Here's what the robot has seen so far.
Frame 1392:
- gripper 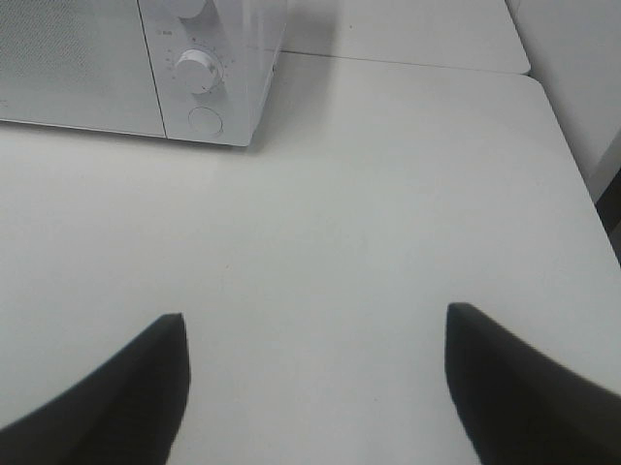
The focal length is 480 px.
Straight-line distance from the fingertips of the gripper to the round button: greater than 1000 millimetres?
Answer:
no
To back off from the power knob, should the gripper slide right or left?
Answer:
right
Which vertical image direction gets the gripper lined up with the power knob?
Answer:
up
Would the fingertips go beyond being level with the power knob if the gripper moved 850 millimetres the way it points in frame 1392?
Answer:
yes
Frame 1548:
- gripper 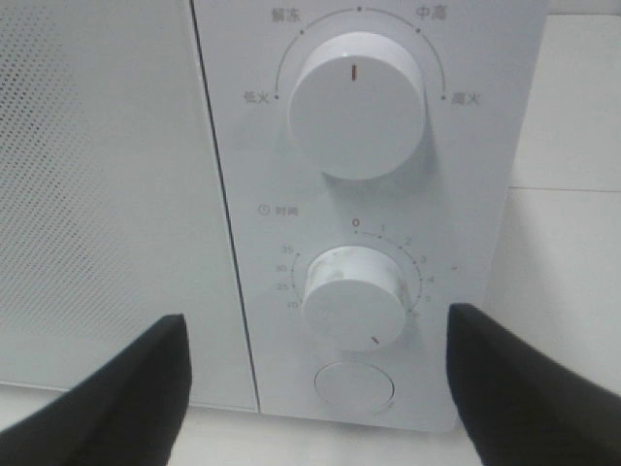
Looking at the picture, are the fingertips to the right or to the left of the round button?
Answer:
left
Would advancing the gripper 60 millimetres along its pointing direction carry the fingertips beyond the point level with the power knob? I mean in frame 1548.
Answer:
yes
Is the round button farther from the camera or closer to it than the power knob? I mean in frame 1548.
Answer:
farther
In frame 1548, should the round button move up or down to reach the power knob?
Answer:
up
